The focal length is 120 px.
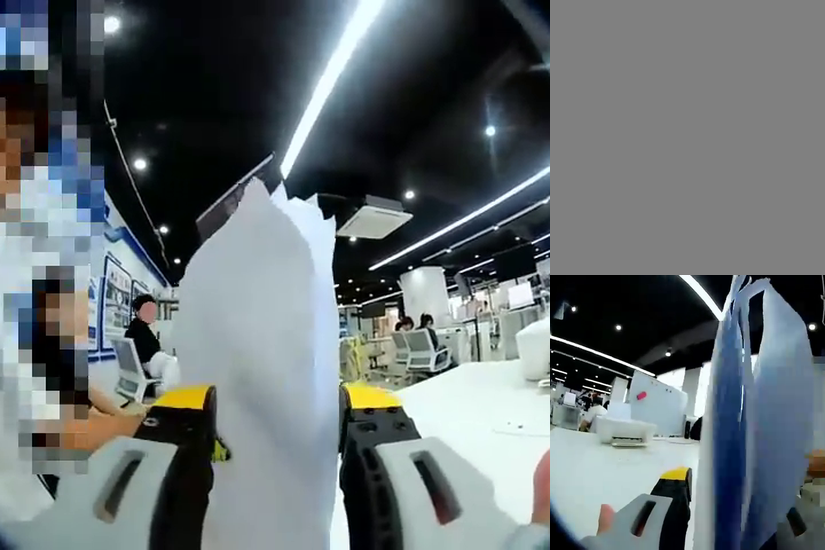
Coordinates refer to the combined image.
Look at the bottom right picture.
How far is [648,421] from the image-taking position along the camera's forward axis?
1.231 metres

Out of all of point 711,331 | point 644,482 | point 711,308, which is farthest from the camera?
point 711,331

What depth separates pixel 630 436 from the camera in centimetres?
75.0

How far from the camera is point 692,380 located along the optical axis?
351.4 cm

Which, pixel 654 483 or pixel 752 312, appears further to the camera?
pixel 752 312

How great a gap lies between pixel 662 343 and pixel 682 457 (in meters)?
3.106

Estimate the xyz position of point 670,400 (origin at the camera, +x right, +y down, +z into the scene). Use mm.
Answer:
(-218, -150, 1481)

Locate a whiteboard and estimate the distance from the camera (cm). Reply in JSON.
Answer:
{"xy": [661, 401], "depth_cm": 137.4}

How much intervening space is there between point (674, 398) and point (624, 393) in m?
5.060

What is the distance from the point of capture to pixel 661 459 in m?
0.541

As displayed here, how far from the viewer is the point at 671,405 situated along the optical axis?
1517 millimetres

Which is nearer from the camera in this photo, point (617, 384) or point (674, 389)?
point (674, 389)

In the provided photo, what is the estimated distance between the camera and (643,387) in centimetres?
116.0

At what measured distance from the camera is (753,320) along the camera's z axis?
155.1cm

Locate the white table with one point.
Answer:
[577, 475]

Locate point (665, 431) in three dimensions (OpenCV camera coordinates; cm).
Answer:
(-27.6, 22.6, 142.5)

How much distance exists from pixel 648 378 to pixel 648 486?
1117 mm

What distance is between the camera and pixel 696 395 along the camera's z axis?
3.286 meters

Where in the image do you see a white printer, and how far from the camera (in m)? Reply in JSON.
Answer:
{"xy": [626, 429], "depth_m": 0.704}

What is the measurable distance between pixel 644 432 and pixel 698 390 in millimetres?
2666
